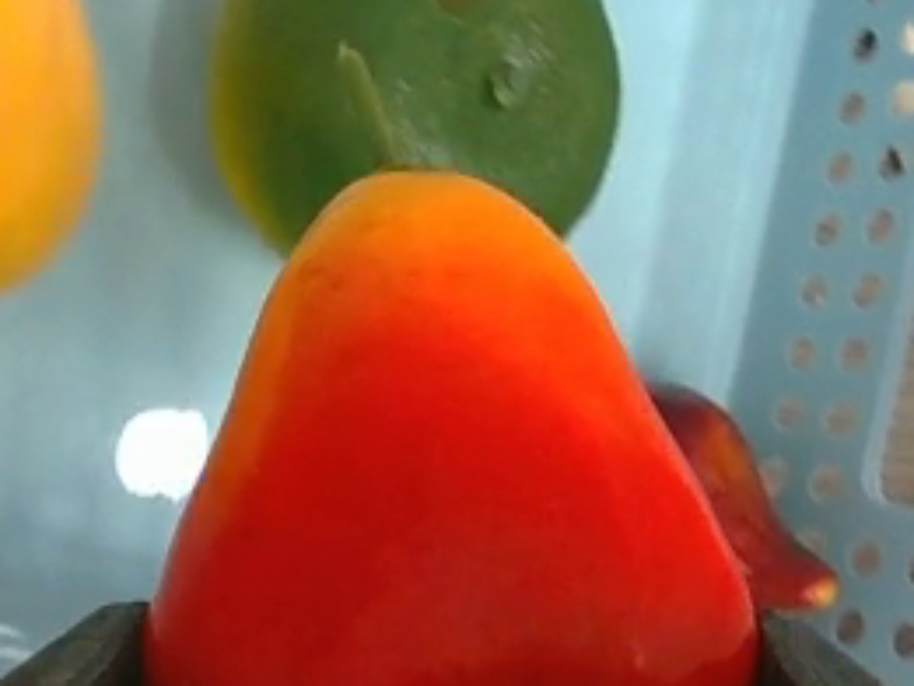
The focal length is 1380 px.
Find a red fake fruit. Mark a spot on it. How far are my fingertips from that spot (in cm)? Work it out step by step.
Where the fingertips would meet: pixel (438, 646), depth ≈ 14.9 cm
Red fake fruit: pixel (453, 631), depth ≈ 11.7 cm
Forward = object depth − fingertip depth = 11.7 − 14.9 = -3.2 cm
Right of the fingertips ≈ 0.2 cm
Down from the fingertips ≈ -0.5 cm
Distance = √(forward² + right² + down²) = √((-3.2)² + 0.2² + (-0.5)²) = 3.2 cm
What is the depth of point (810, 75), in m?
0.331
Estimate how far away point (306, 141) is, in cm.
22.6
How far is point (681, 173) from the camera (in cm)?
32.2
